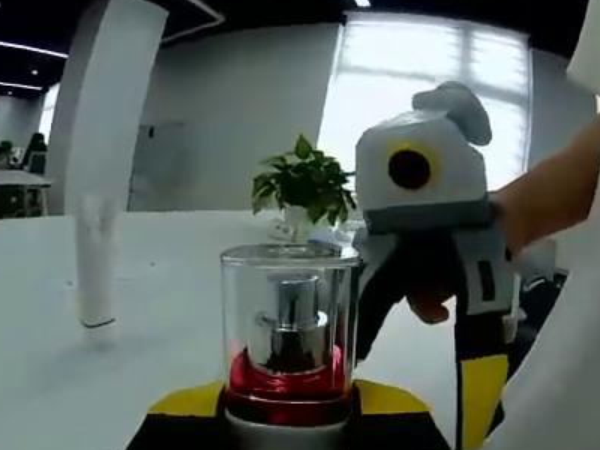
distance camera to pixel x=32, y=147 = 2.94 metres.
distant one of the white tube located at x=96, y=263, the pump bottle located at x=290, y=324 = The white tube.
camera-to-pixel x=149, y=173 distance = 3.38 metres.
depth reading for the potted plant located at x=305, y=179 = 1.07 metres.
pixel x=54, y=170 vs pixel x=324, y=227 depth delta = 1.00 metres.
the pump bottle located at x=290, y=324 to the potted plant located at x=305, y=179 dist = 1.00 metres.
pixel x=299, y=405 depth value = 0.08 metres.
